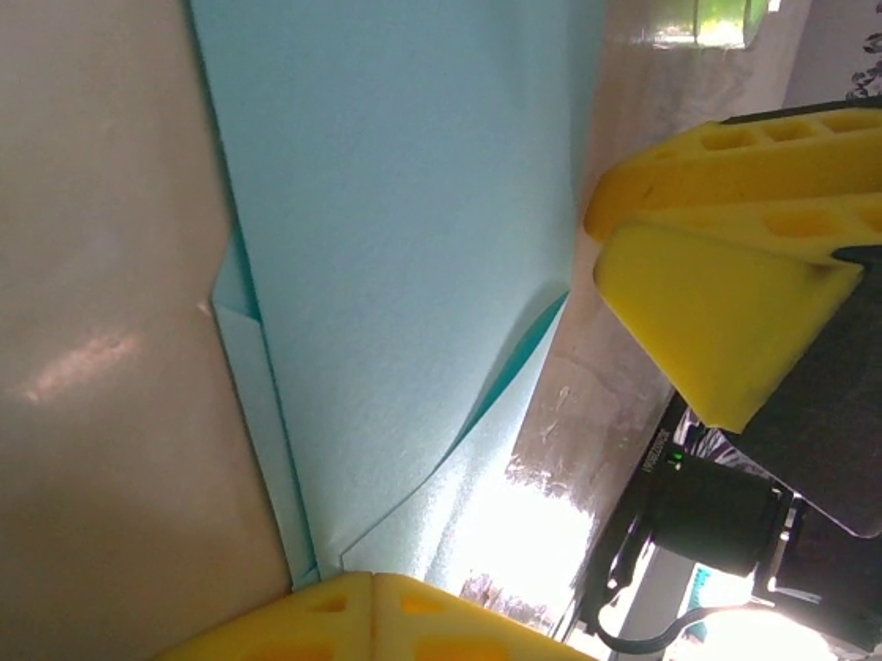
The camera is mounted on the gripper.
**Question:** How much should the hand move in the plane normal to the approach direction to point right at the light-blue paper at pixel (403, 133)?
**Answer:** 4 mm to the right; 66 mm up

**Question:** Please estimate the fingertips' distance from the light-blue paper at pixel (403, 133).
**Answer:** About 67 mm

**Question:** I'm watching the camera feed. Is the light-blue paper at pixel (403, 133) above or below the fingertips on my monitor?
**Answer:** Above

